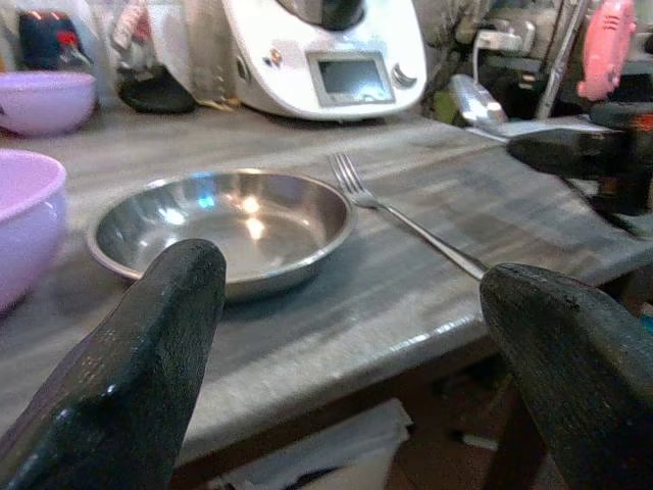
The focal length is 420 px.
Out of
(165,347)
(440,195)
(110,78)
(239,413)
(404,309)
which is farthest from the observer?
(110,78)

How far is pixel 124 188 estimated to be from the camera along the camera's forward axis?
36.2 centimetres

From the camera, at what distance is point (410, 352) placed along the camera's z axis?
0.204 meters

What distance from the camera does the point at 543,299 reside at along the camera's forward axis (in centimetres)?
7.8

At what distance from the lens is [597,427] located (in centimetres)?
6.5

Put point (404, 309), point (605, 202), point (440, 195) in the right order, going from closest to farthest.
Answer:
point (404, 309) < point (605, 202) < point (440, 195)

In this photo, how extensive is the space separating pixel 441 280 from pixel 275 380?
121 mm

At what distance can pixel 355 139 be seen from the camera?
53.4 centimetres

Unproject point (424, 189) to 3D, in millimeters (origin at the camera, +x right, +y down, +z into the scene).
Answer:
(90, -50, 381)

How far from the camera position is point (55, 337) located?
19.9cm

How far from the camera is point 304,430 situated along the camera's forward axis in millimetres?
191

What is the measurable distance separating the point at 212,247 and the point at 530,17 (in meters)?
0.835

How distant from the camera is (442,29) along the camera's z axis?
812 millimetres

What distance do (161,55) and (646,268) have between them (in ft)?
2.197

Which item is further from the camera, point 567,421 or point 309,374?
point 309,374

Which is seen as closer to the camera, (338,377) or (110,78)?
(338,377)

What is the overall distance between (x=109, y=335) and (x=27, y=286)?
18.1cm

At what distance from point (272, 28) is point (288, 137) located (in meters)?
0.159

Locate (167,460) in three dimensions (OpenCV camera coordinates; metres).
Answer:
(-0.027, 0.037, 0.070)

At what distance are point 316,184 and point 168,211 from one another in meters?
0.104

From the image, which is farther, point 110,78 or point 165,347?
point 110,78

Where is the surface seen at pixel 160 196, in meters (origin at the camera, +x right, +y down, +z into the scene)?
(-0.115, -0.032, 0.282)

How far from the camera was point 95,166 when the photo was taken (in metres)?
0.417
